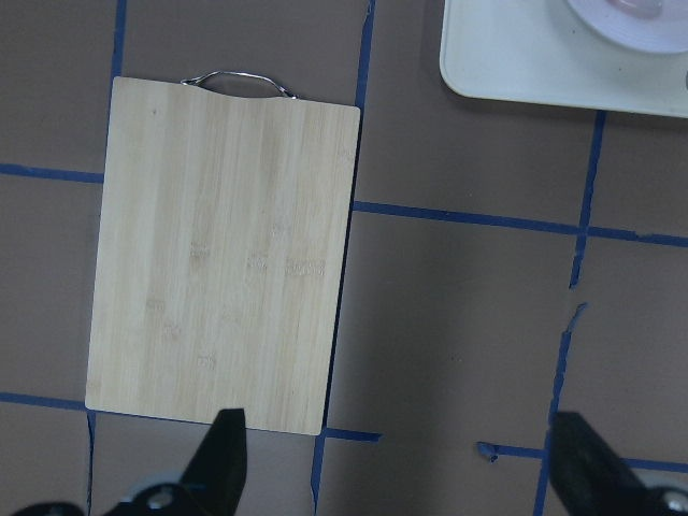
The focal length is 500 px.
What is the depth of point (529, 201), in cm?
50.3
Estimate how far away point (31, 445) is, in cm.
52.9
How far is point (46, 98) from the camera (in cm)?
49.7
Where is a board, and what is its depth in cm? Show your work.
Location: (228, 188)
Endpoints: (200, 422), (236, 98)
Span in the image = sqrt((236 - 200)^2 + (422 - 98)^2) = 326 px
Physical span ≈ 33.2 cm
Depth = focal length * physical span / span in the image = 500 * 33.2 / 326 = 50.9 cm
